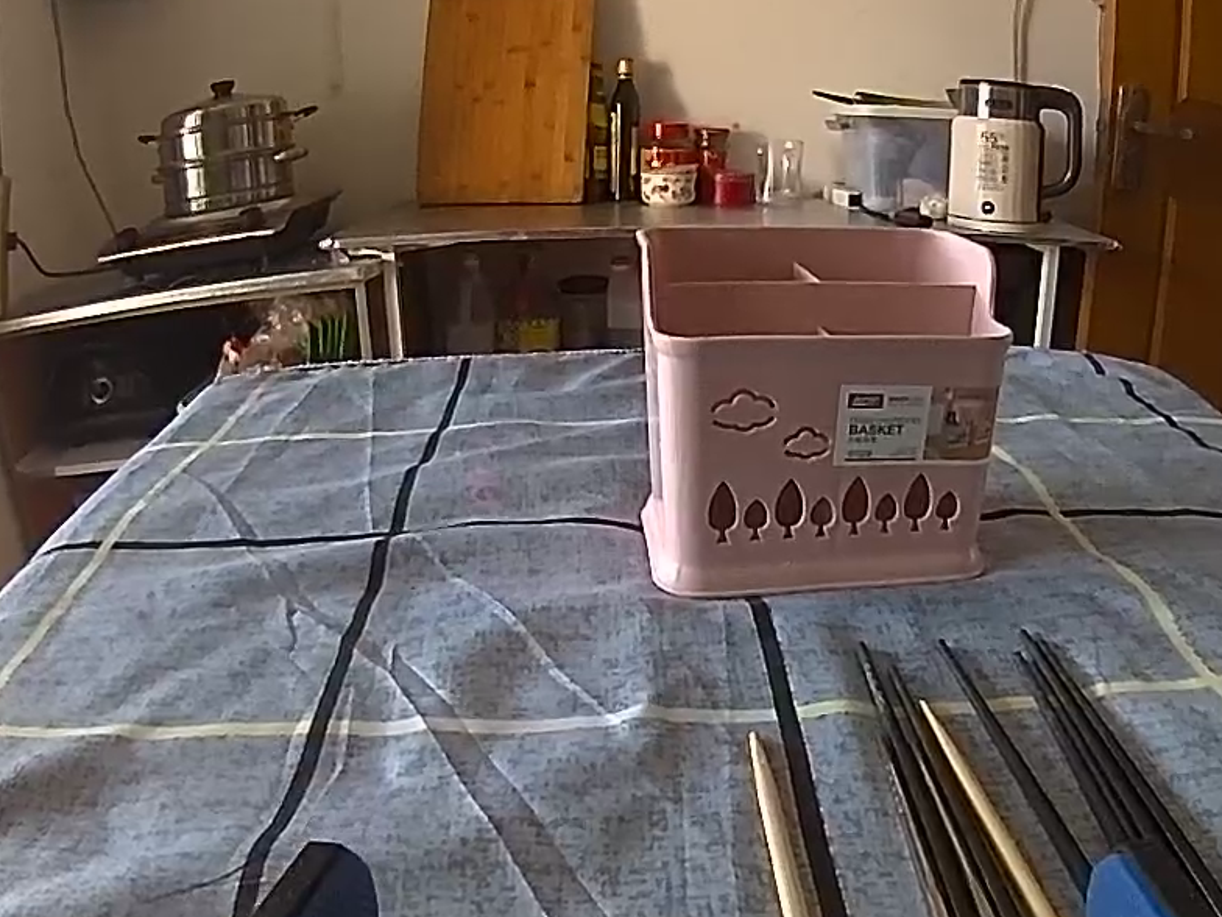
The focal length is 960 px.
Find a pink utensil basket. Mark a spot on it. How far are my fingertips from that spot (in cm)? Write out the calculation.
Where the fingertips would meet: pixel (734, 835), depth ≈ 13.1 cm
Pink utensil basket: pixel (822, 431), depth ≈ 37.8 cm
Ahead = object depth - fingertip depth = 37.8 - 13.1 = 24.7 cm
Right of the fingertips ≈ 3.5 cm
Down from the fingertips ≈ -9.6 cm
Straight-line distance = √(ahead² + right² + down²) = √(24.7² + 3.5² + (-9.6)²) = 26.7 cm
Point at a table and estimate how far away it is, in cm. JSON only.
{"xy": [125, 743], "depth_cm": 29.2}
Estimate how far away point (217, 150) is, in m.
1.242
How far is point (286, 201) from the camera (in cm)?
131.8
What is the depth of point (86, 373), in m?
1.338
